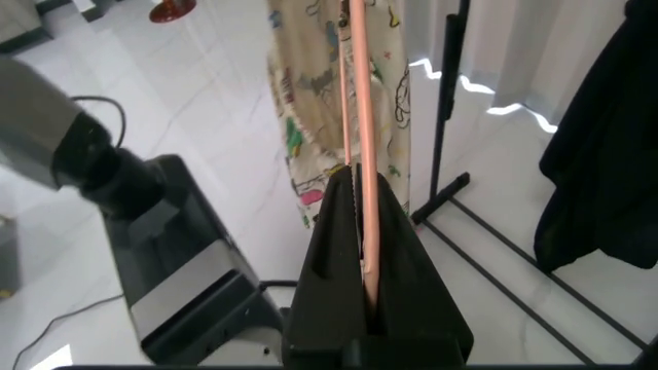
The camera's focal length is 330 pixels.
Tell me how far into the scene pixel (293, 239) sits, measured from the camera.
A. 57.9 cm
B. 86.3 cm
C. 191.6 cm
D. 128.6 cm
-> D
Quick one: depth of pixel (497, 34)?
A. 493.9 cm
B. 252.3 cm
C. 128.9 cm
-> C
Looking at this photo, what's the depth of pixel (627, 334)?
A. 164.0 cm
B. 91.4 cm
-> B
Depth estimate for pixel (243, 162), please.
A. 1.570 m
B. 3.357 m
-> A
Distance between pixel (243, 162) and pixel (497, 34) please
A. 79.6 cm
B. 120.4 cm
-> B
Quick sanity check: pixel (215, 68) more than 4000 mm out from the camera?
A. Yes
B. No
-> B
